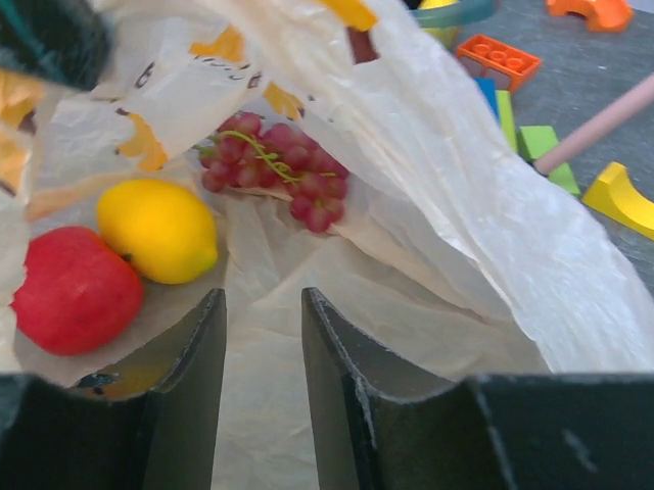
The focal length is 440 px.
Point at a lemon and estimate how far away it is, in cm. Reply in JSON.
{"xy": [156, 225], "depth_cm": 27.1}
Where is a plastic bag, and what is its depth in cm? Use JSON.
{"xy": [439, 290], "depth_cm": 28.0}
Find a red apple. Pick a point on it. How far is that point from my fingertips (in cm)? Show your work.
Where the fingertips would meet: at (264, 297), depth ≈ 14.9 cm
Red apple: at (79, 298), depth ≈ 25.4 cm
Ahead = object depth − fingertip depth = 25.4 − 14.9 = 10.5 cm
Right of the fingertips ≈ -10.8 cm
Down from the fingertips ≈ 1.3 cm
Straight-line distance = √(ahead² + right² + down²) = √(10.5² + (-10.8)² + 1.3²) = 15.1 cm
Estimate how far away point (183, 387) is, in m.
0.076
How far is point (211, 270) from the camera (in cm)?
30.5
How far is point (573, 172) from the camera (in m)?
0.342
